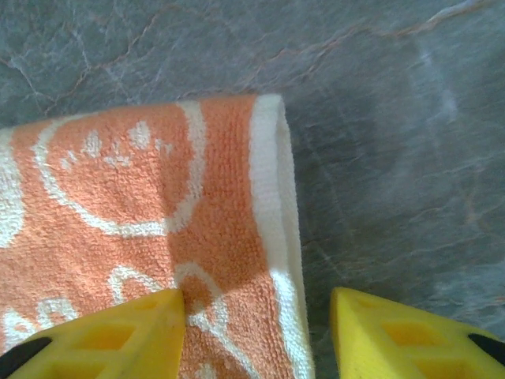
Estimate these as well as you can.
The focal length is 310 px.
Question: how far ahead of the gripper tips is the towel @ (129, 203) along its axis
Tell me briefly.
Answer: 8 millimeters.

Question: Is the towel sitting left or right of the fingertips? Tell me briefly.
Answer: Left.

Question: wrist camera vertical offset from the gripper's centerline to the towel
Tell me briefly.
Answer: Moving 30 millimeters up aligns it.

